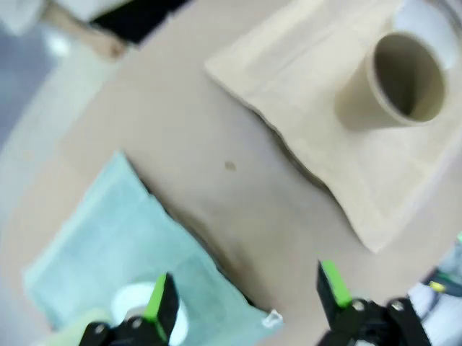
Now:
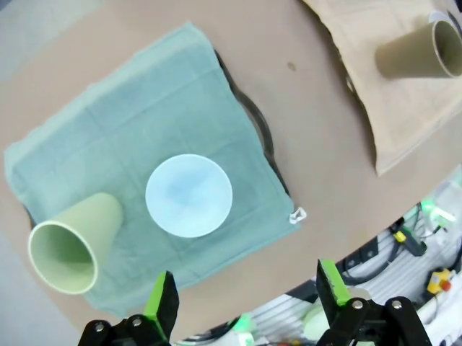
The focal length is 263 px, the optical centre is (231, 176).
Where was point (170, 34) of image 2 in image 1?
[107, 165]
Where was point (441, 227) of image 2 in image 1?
out of view
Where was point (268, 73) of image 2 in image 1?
[206, 181]
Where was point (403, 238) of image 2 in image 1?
[439, 287]
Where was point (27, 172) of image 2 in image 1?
[41, 291]
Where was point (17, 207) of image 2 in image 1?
[43, 314]
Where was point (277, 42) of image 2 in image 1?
[207, 142]
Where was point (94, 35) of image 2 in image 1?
[54, 176]
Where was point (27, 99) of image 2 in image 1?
[26, 233]
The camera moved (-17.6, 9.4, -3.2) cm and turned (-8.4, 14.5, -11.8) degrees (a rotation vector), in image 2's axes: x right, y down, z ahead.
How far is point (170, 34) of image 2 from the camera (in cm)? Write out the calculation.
Same point in image 1: (107, 165)
Lens distortion: too large to triangulate
Depth by eye ~ 34.2 cm
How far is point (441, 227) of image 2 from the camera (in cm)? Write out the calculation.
Same point in image 1: out of view, so can't triangulate
Depth by eye ~ 61.2 cm
